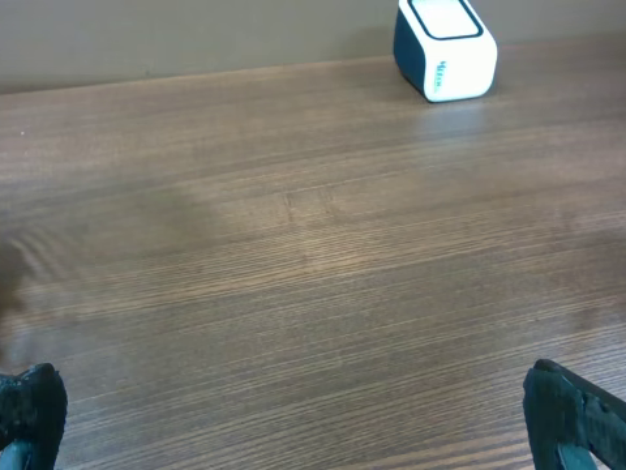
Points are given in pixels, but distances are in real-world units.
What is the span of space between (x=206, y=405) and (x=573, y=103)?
0.507m

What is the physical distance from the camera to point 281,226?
338 mm

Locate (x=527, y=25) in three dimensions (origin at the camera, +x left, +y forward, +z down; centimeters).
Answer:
(-31.4, 62.1, -30.7)

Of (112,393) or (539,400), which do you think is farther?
(112,393)

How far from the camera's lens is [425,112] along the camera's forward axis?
0.473 metres

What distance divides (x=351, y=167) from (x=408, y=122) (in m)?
0.109

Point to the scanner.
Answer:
[445,48]

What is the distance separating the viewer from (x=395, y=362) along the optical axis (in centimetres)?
25.1

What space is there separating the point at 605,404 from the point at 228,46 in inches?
22.41

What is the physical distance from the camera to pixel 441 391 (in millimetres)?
239

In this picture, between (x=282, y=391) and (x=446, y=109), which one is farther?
(x=446, y=109)

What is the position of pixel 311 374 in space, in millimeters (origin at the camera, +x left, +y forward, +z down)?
(1, 245, 81)

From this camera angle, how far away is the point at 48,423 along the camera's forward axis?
87 millimetres

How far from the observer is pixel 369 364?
25.0cm

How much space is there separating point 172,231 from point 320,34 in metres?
0.369

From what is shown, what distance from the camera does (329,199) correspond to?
1.192 feet

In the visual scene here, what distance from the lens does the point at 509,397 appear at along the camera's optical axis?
0.773 ft

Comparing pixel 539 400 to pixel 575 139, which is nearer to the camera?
pixel 539 400
